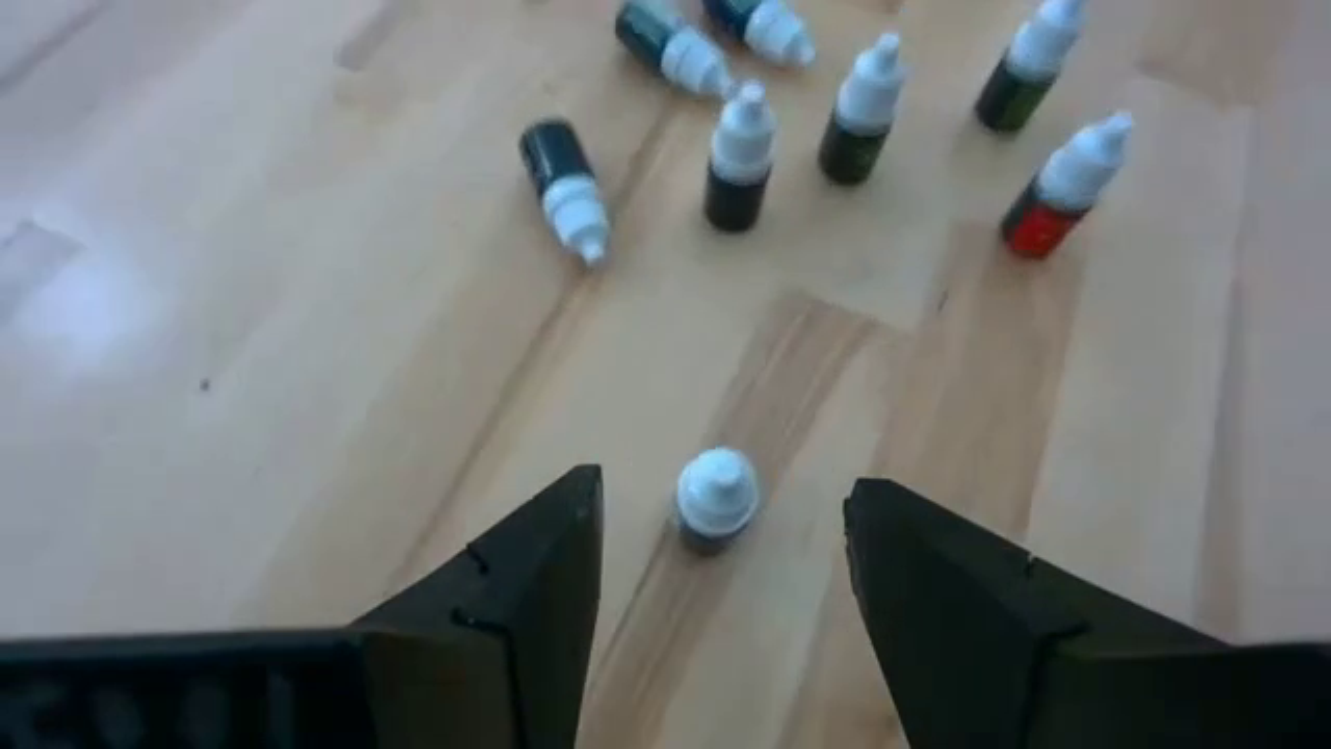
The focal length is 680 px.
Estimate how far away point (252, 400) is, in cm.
18.4
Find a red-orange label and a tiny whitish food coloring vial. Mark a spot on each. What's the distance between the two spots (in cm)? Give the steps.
Red-orange label: pixel (1047, 225), depth: about 19.6 cm
Tiny whitish food coloring vial: pixel (562, 175), depth: about 19.5 cm
Difference across the image: about 14.2 cm
Depth difference = 19.6 - 19.5 = 0.1 cm
Distance = sqrt(difference across the image^2 + depth difference^2) = sqrt(14.2^2 + 0.1^2) = 14.2 cm
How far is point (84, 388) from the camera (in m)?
0.184
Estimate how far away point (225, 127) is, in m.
0.220
